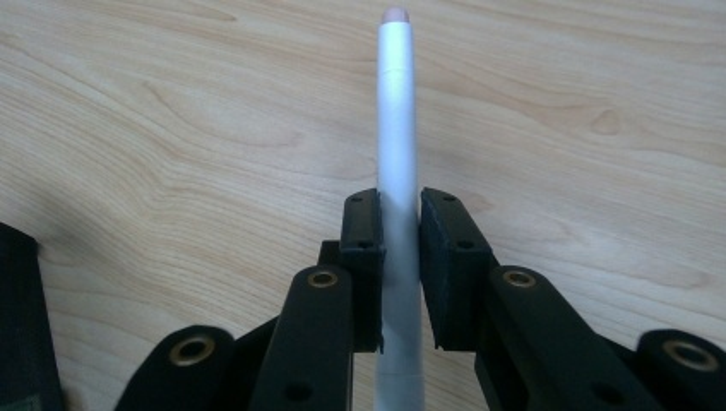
direct distance the slim white pen at <398, 112>–the spot at <168, 137> (meters): 0.13
direct distance the spot at <459, 307>–the spot at <57, 357> (meters): 0.17
direct distance the spot at <276, 100>–the spot at <192, 170> (meters): 0.05
direct distance the spot at <492, 269>–the spot at <350, 107> (meters): 0.13
distance camera to the spot at <168, 137> (meters): 0.19
the spot at <459, 307>-to-slim white pen at <398, 112> depth gap (meters): 0.03
the spot at <276, 100> camera range (meters): 0.19
